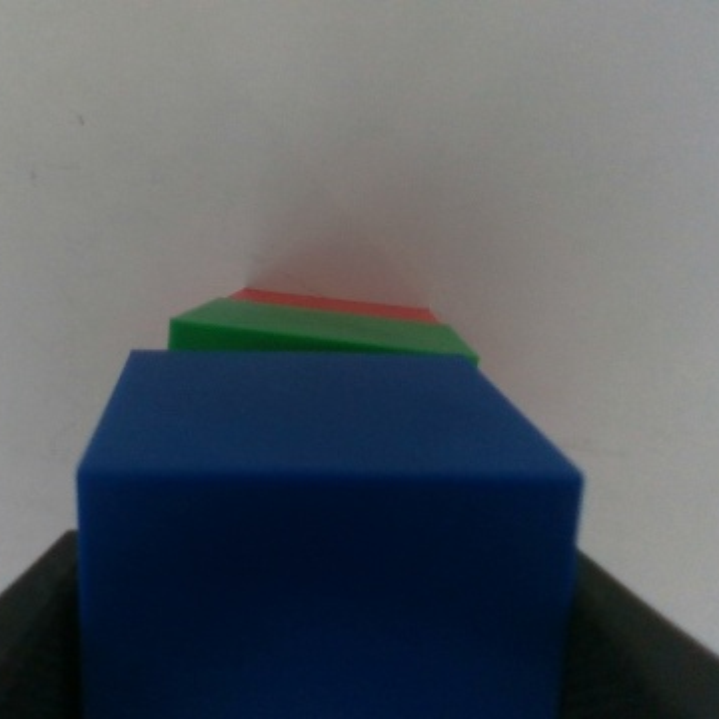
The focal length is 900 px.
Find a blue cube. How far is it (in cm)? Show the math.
Pixel: (330, 498)
Edge pixels: (80, 535), (574, 535)
Size in the image = 574 − 80 = 494 px
True size ≈ 5.4 cm
Distance = focal length × true size ÷ size in the image = 900 × 5.4 ÷ 494 = 9.8 cm
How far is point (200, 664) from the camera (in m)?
0.103
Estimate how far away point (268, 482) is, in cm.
9.9
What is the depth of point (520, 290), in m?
0.235
